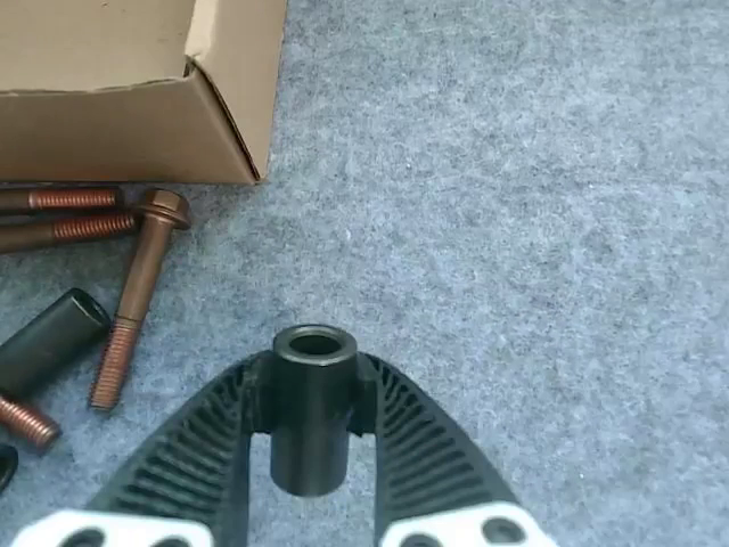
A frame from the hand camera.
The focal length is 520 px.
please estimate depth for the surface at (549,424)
15.8 cm.
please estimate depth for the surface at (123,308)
16.7 cm.
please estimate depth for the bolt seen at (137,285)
16.9 cm.
